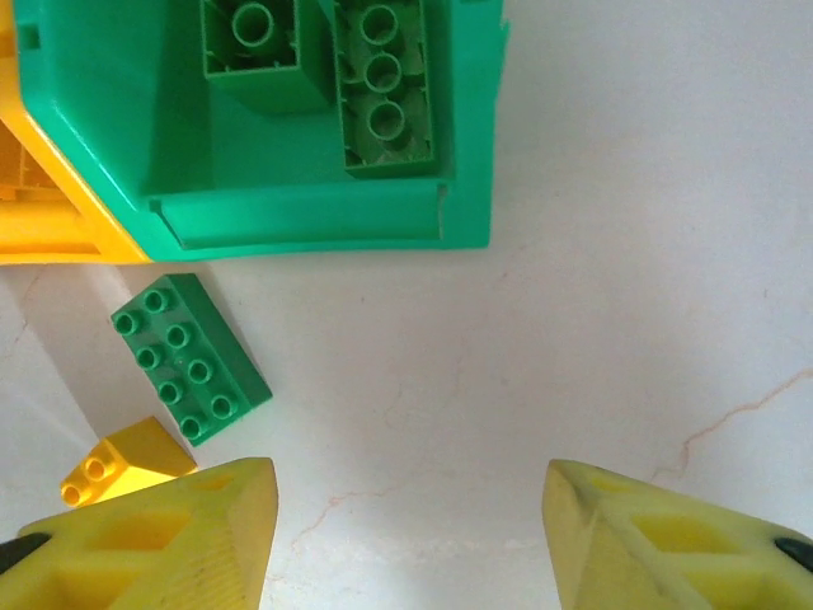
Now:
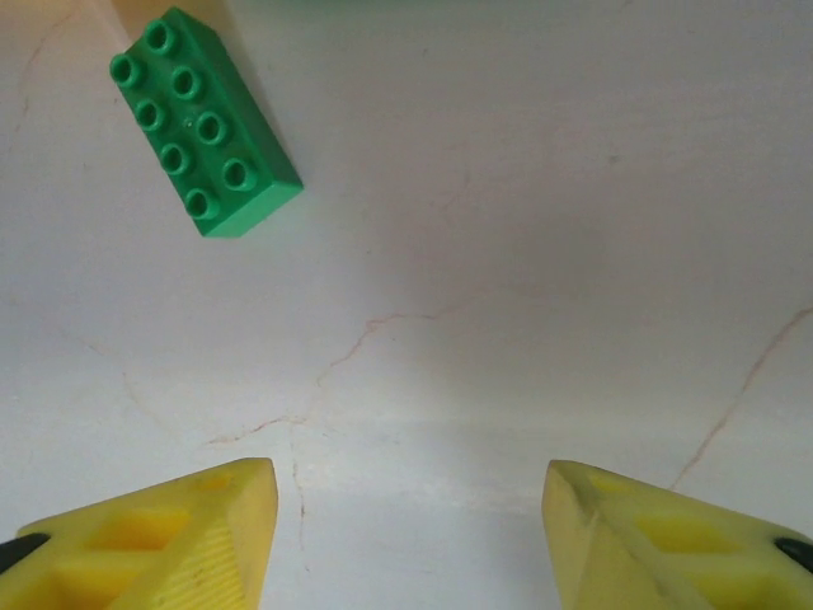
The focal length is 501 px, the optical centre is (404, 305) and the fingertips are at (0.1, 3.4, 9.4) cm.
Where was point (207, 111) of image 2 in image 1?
[196, 358]
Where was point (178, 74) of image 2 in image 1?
[171, 330]
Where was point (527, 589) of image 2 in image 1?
out of view
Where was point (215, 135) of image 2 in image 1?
[203, 377]
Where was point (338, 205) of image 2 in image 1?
[301, 409]
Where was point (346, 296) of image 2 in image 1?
[311, 479]
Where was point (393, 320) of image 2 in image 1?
[349, 497]
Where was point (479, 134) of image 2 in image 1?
[407, 360]
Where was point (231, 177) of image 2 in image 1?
[217, 407]
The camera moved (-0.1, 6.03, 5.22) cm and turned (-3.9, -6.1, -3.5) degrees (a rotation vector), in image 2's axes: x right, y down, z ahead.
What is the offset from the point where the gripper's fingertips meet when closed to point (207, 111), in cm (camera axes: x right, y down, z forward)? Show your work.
Same point in image 1: (196, 358)
Lens distortion: small
Corrected for the turn = (196, 358) rotated by (3.9, 6.1, 3.5) degrees = (255, 312)
Parallax in y = 312 - 111 = 201 px
Pixels from centre = 312 - 305 = 7 px
Depth = (focal length * move down - pixels from centre * move ahead) / parallax = (501 * 6.03 - 7 * 5.22) / 201 = (3021.03 - 36.54) / 201 = 2984.49 / 201 = 14.8 cm
Right of the camera = (x - centre x) * depth / focal length = (207 - 404) * 14.8 / 501 = -5.8 cm
Down from the camera = (y - centre y) * depth / focal length = (111 - 305) * 14.8 / 501 = -5.7 cm
Offset = (right, down, depth) - fingertips = (-5.8, -5.7, 14.8) - (0.1, 3.4, 9.4) = (-5.9, -9.1, 5.4) cm
Between the fingers? no
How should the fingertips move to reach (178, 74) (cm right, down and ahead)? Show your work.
Same point in image 1: (171, 330)
Lens distortion: small
Corrected for the turn = (171, 330) rotated by (3.9, 6.1, 3.5) degrees = (233, 283)
Parallax in y = 283 - 74 = 209 px
Pixels from centre = 283 - 305 = -22 px
Depth = (focal length * move down - pixels from centre * move ahead) / parallax = (501 * 6.03 - (-22) * 5.22) / 209 = (3021.03 - (-114.84)) / 209 = 3135.87 / 209 = 15.0 cm
Right of the camera = (x - centre x) * depth / focal length = (178 - 404) * 15.0 / 501 = -6.8 cm
Down from the camera = (y - centre y) * depth / focal length = (74 - 305) * 15.0 / 501 = -6.9 cm
Offset = (right, down, depth) - fingertips = (-6.8, -6.9, 15.0) - (0.1, 3.4, 9.4) = (-6.9, -10.3, 5.6) cm
Between the fingers? no
